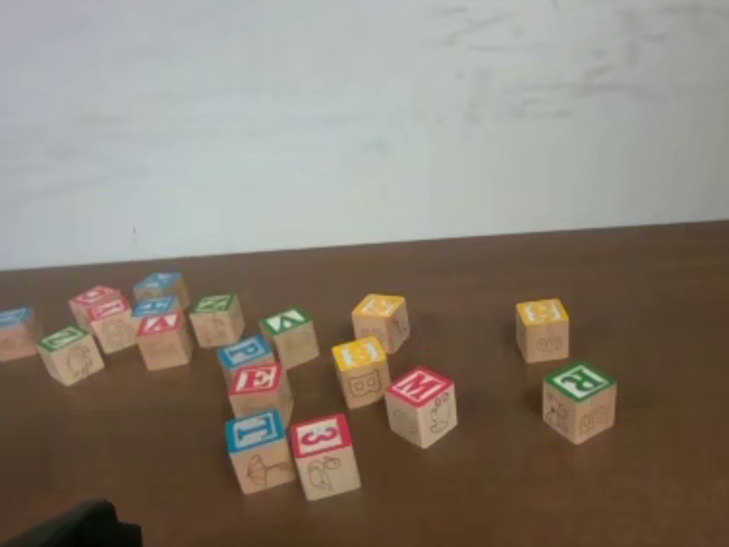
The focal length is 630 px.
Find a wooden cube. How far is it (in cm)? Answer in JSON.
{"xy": [323, 449], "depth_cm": 32.8}
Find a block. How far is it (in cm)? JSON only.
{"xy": [581, 389], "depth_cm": 34.6}
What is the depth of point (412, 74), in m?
0.552
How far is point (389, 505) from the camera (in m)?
0.327
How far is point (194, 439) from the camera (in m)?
0.390
